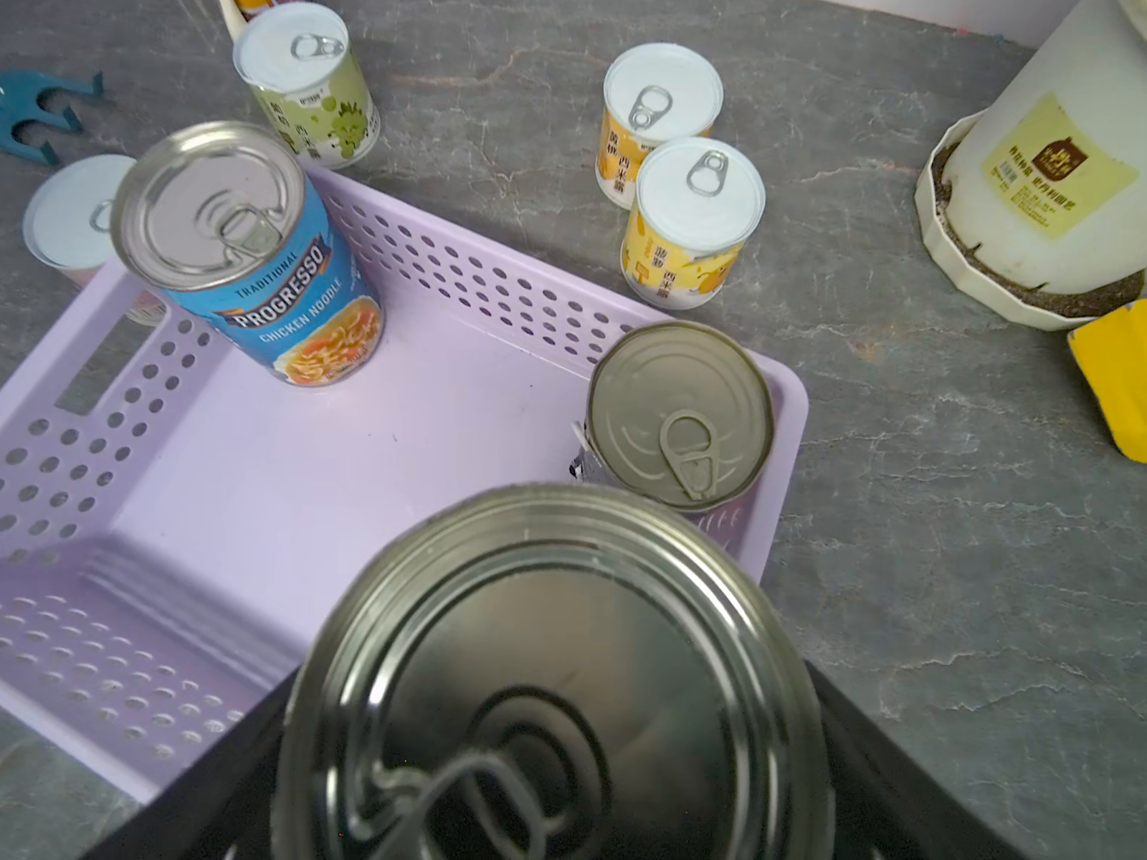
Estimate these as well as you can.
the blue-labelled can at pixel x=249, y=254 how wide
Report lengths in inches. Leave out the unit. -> 2.9
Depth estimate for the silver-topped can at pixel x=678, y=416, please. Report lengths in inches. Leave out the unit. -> 7.3
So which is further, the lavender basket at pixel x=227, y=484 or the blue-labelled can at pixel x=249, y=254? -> lavender basket
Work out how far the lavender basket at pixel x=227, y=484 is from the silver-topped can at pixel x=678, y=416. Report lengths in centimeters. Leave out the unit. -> 26.4
